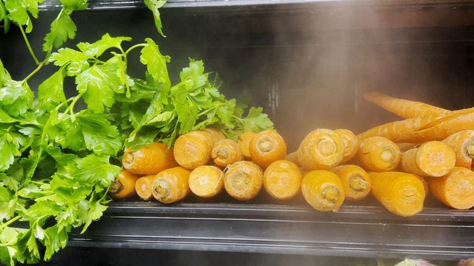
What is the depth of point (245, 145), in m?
0.548
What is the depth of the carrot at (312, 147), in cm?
47.8
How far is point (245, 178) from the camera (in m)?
0.490
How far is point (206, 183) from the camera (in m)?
0.498
